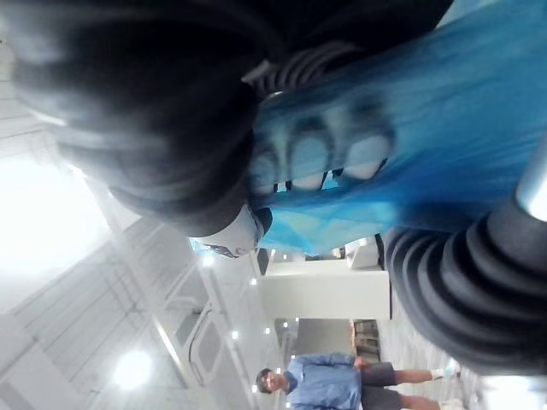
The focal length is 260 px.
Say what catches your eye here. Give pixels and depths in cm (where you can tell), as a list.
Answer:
- blue shirt (329, 379)
- bag (444, 145): 10.9 cm

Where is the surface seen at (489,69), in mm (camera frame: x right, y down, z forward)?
(79, -51, 89)

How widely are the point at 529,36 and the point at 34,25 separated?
0.423 ft

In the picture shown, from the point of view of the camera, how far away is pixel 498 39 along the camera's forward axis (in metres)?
0.08

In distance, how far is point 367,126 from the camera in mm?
99

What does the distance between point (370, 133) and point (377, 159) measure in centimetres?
2.0

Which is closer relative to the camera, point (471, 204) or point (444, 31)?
point (444, 31)

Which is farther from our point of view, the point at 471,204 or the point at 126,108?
the point at 471,204

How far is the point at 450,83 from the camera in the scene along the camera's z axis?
0.273 feet

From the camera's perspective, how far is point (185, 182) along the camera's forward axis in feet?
0.22

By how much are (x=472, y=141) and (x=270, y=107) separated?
0.275ft

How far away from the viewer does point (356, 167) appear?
12.4 cm

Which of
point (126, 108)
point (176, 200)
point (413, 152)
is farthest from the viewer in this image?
point (413, 152)

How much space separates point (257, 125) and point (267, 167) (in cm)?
2.0

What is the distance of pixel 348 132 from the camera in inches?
3.84

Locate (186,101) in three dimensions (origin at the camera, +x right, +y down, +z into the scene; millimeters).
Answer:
(-15, -22, 51)

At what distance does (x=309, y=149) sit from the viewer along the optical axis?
102 millimetres

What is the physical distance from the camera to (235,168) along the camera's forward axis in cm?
7.7
